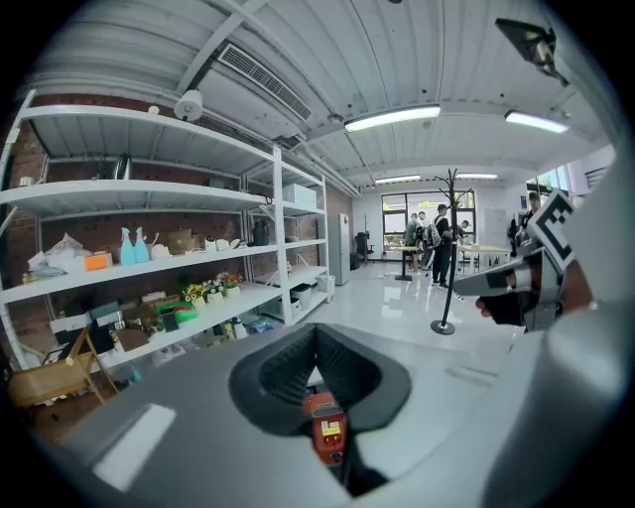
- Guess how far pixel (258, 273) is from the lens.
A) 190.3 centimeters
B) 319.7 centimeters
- A) 190.3 centimeters
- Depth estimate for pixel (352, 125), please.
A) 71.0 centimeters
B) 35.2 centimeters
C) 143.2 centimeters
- C) 143.2 centimeters
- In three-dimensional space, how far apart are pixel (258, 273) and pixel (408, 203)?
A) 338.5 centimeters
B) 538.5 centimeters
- B) 538.5 centimeters
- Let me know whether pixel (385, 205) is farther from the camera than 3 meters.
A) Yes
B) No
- A) Yes
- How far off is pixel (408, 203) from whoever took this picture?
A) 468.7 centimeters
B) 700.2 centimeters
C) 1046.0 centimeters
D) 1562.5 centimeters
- A) 468.7 centimeters
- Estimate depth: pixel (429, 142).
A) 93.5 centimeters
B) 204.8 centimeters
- B) 204.8 centimeters
